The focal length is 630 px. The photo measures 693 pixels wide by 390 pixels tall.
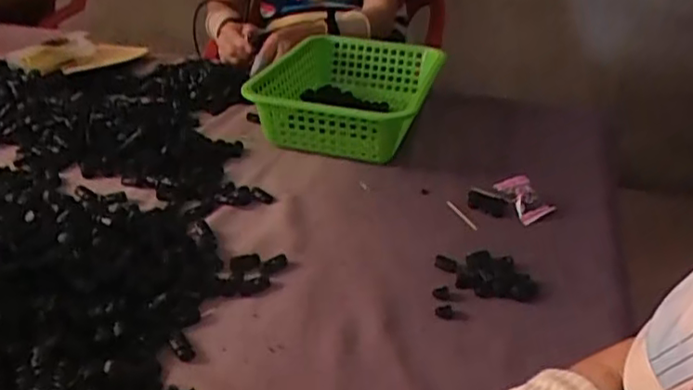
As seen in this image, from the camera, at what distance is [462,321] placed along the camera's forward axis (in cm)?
53.5

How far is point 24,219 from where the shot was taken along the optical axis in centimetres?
52.9

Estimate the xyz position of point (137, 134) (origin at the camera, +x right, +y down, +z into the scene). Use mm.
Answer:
(-245, -71, 734)

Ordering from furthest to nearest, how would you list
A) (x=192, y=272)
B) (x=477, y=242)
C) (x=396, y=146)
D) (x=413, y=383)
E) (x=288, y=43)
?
(x=288, y=43) > (x=396, y=146) > (x=477, y=242) > (x=192, y=272) > (x=413, y=383)

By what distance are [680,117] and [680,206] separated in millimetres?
214

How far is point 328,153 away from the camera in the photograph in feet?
2.61

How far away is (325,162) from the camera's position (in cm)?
78.5

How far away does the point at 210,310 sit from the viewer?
1.728 ft

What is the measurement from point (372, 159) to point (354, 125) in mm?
67

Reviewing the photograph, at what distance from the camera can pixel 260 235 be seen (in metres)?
0.62

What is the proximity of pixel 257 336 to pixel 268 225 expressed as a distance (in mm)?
161

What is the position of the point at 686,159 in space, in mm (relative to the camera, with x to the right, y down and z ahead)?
(819, -86, 1509)

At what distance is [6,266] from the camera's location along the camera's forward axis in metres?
0.47

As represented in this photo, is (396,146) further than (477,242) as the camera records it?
Yes

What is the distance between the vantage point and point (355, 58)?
1002mm

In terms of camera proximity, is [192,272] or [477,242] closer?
[192,272]

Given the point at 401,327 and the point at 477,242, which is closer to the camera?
the point at 401,327

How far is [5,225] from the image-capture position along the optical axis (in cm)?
51.0

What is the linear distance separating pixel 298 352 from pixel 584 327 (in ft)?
0.82

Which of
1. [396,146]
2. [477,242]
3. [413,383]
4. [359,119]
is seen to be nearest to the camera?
[413,383]

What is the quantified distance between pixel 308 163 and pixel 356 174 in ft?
0.23

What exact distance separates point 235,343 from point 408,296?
157mm

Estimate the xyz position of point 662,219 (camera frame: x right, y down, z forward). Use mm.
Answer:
(734, 57, 1451)
